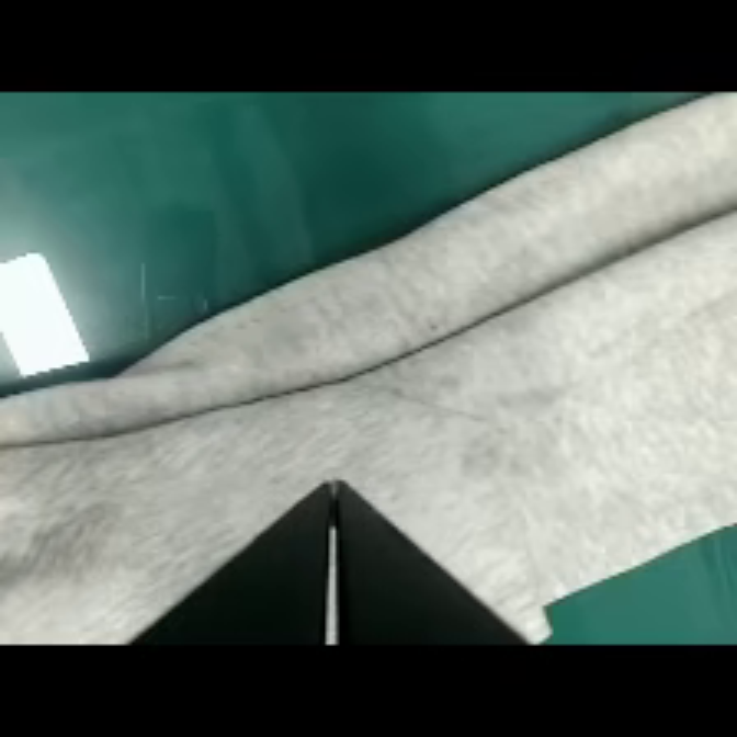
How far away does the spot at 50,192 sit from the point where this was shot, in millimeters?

222 millimeters

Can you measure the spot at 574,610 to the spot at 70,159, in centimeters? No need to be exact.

22 centimeters

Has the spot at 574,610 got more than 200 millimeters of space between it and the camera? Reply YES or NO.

YES

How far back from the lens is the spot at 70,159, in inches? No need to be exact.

9 inches

